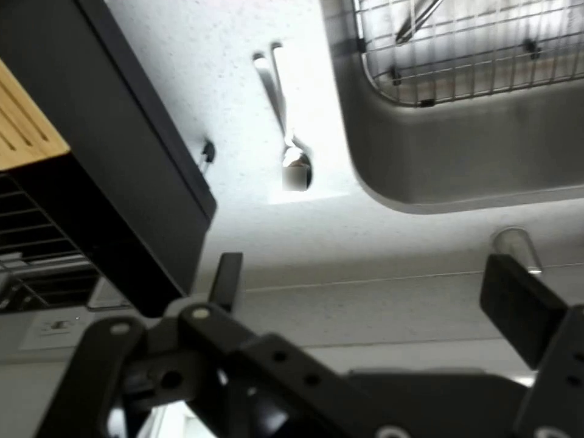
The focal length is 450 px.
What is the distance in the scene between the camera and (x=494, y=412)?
0.086 meters

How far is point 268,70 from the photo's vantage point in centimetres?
44.2

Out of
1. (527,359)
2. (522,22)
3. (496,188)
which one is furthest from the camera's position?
(522,22)

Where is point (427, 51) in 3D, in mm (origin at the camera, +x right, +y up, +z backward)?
(196, 243, -654)

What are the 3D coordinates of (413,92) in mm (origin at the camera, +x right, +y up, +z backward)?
(186, 194, -693)

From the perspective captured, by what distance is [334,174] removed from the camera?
53.2 cm

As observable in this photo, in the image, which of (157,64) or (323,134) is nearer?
(157,64)

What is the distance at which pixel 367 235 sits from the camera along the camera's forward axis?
604 millimetres

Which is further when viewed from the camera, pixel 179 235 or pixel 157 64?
pixel 157 64

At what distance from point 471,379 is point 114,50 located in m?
0.352

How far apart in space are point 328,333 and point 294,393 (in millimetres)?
566

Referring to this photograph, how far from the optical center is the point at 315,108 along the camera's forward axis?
47.0cm

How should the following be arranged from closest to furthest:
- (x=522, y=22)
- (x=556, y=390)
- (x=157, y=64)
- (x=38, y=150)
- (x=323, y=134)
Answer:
(x=556, y=390) → (x=38, y=150) → (x=157, y=64) → (x=323, y=134) → (x=522, y=22)

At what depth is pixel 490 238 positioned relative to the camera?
0.591 meters

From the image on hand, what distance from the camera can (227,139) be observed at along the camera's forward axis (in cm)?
50.6

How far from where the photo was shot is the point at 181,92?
1.534ft

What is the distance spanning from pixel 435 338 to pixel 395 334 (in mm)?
51

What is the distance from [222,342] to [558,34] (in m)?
0.713

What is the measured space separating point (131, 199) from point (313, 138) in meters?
0.224

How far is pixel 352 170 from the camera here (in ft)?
1.731

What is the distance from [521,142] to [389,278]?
0.261 metres

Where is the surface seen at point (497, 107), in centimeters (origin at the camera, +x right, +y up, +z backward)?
(30.7, 16.7, -68.0)

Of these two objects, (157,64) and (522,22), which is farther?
(522,22)
